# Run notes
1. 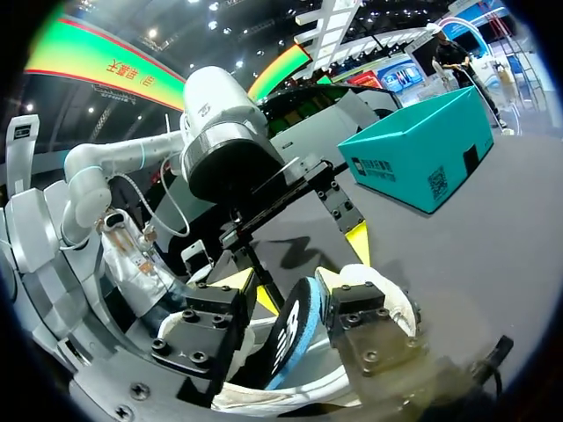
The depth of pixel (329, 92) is 7.4 ft.
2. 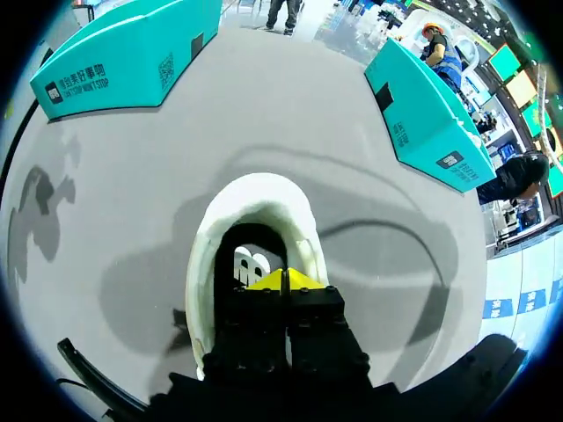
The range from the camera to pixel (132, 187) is 0.5 ft.
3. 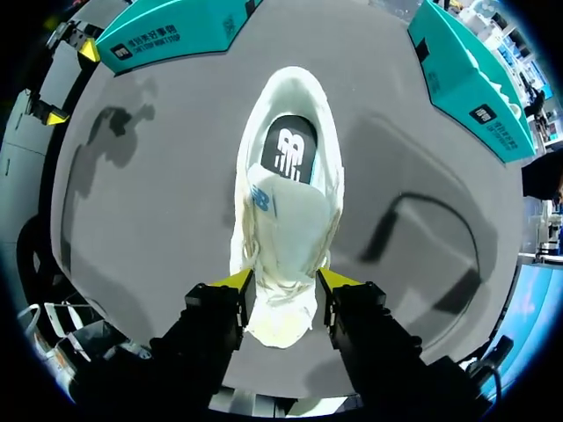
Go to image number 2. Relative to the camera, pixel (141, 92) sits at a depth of 0.5 ft.
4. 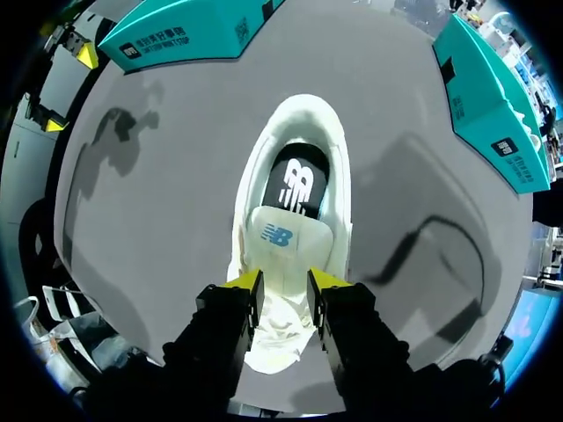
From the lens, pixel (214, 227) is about 0.7 ft away.
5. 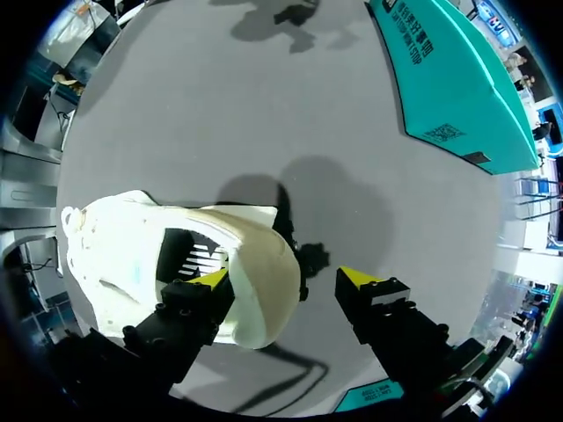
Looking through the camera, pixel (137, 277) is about 0.5 ft away.
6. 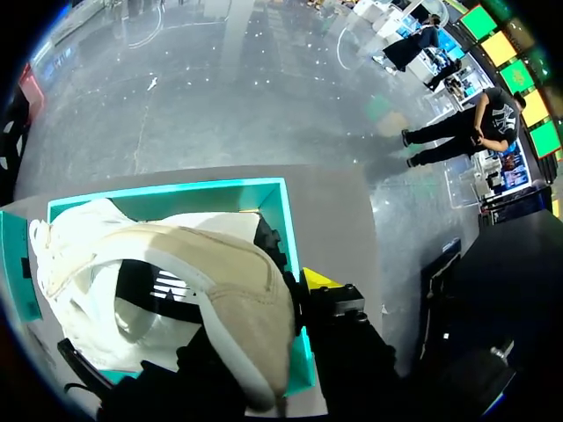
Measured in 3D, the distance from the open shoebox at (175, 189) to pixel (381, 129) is 7.0 ft.
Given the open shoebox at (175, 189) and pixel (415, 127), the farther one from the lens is pixel (415, 127).
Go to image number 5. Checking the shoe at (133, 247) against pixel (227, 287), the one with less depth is pixel (227, 287).
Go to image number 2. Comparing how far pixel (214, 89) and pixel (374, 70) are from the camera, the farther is pixel (374, 70).
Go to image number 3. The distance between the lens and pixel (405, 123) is 0.8 ft.
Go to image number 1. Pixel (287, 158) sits 7.8 ft from the camera.
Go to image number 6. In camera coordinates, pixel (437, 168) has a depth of 6.9 ft.
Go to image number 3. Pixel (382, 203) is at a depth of 0.7 ft.
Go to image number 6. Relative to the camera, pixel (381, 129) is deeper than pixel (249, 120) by 1.6 ft.
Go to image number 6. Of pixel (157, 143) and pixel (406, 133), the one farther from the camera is pixel (406, 133).
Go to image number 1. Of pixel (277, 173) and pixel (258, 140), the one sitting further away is pixel (277, 173).
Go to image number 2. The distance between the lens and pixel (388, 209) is 0.8 ft.
